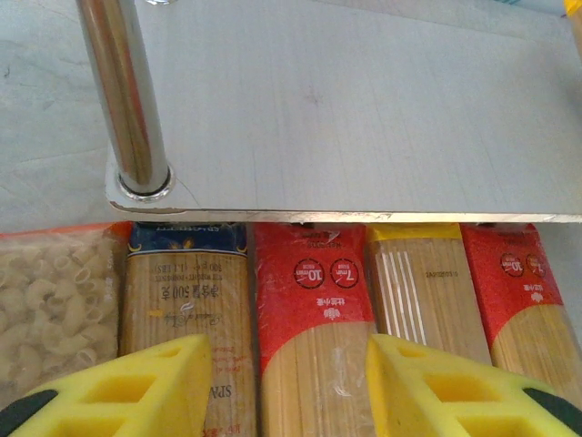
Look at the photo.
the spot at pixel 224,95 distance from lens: 23.6 cm
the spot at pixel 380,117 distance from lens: 26.1 cm
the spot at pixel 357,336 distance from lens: 23.0 cm
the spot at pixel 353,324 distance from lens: 23.2 cm
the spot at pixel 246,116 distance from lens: 23.3 cm
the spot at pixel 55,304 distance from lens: 18.4 cm
